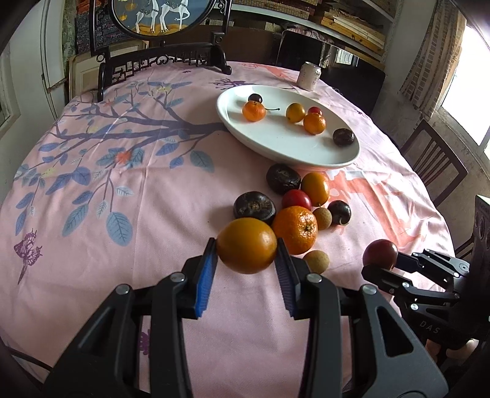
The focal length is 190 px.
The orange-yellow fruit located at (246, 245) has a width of 3.4cm.
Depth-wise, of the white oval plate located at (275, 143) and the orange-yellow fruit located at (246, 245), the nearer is the orange-yellow fruit.
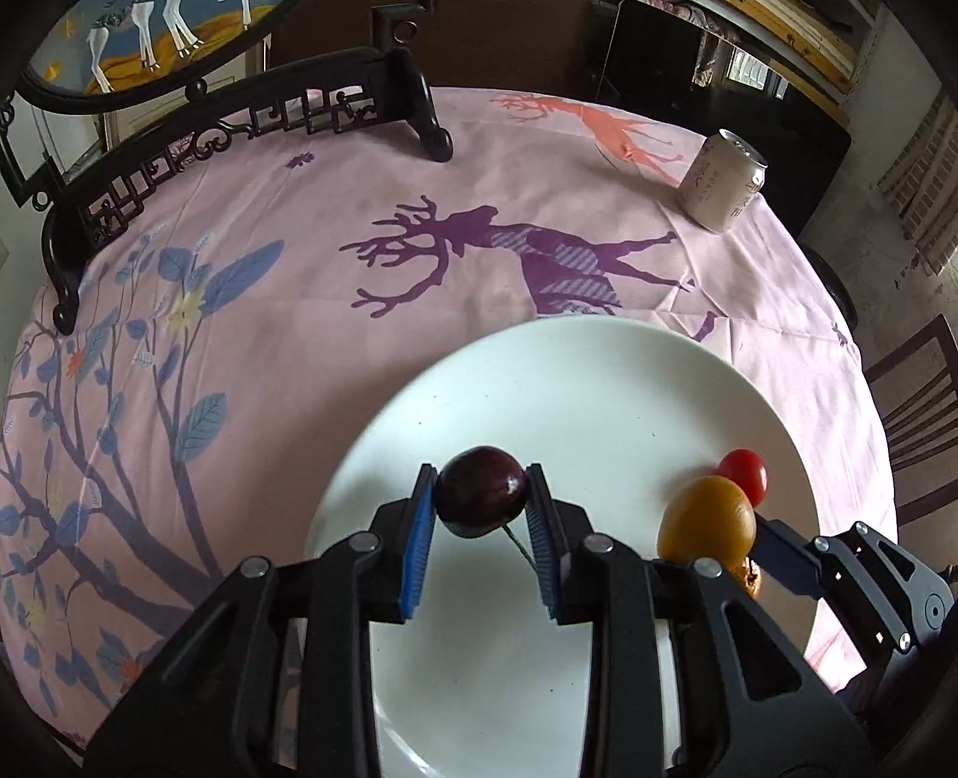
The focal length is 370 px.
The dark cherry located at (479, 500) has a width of 3.0cm.
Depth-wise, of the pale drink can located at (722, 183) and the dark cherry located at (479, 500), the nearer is the dark cherry.
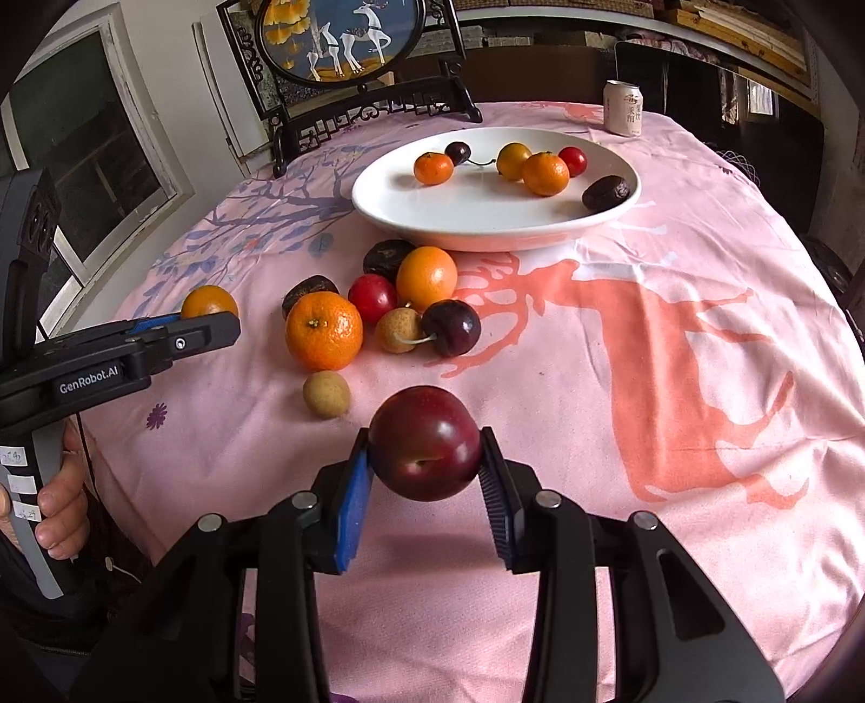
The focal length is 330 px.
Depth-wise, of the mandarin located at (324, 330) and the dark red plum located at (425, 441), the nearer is the dark red plum.
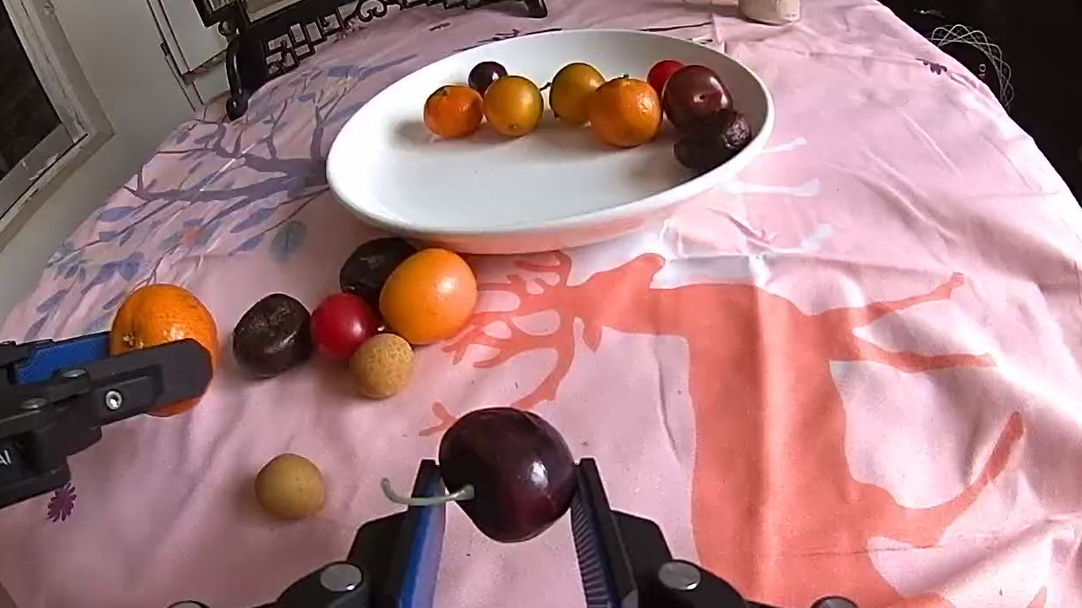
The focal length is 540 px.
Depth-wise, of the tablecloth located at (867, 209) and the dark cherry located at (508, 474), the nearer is the dark cherry.
